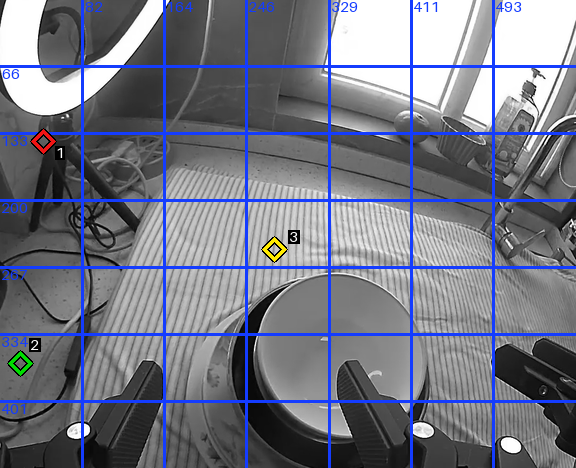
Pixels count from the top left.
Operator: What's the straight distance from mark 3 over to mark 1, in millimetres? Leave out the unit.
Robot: 399
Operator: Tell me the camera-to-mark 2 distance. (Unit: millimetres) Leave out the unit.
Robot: 244
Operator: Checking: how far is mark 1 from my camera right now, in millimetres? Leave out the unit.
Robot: 389
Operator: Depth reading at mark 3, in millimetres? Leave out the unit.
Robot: 395
